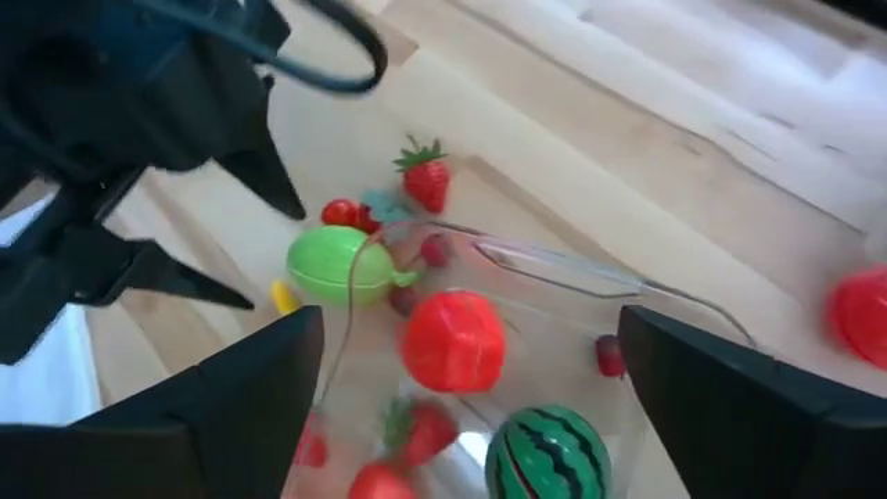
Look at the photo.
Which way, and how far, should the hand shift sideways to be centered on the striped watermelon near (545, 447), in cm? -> right by 3.8 centimetres
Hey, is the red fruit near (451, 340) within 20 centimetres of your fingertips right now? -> yep
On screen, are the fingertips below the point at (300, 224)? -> yep
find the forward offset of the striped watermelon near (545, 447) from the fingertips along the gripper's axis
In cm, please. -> 6.8 centimetres
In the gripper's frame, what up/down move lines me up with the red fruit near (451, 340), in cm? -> down by 7.1 centimetres
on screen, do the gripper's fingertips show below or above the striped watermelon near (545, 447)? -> above
